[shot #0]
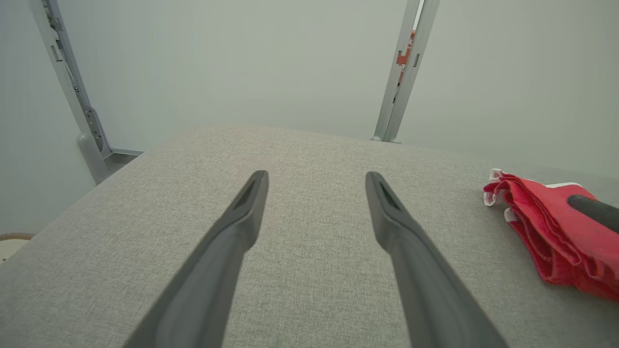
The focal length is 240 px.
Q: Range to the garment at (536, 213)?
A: The garment at (536, 213) sits about 0.228 m away.
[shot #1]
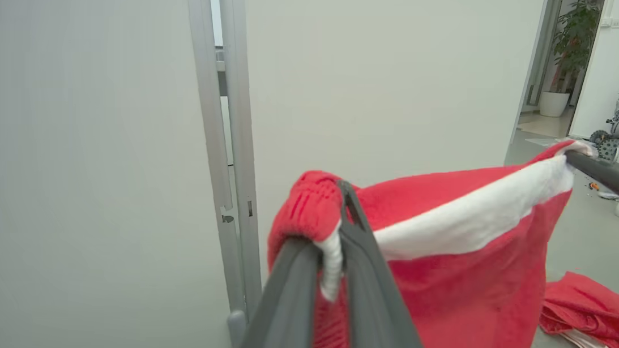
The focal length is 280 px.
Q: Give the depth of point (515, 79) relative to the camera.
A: 0.831 m from the camera.
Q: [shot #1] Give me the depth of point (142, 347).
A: Estimated at 0.533 m.
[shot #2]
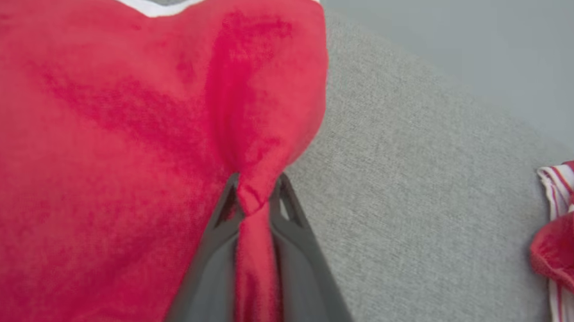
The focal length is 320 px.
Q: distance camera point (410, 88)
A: Point (410, 88) sits about 0.232 m away.
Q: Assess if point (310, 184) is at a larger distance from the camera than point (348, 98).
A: no
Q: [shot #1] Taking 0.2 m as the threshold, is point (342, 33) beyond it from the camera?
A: yes
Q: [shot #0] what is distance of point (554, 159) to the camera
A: The camera is 0.753 m from point (554, 159).
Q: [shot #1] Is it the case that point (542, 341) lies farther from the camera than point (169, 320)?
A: no
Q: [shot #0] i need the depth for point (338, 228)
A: The depth is 0.246 m.
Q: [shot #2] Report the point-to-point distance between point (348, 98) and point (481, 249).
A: Looks like 0.112 m.
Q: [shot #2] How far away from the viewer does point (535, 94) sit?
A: Point (535, 94) sits about 0.571 m away.
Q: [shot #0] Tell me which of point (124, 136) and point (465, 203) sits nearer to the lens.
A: Point (465, 203) is nearer.
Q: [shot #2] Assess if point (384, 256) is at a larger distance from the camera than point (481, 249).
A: no
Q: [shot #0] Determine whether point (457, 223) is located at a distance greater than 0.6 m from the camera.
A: no
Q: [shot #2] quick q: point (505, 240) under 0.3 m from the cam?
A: yes
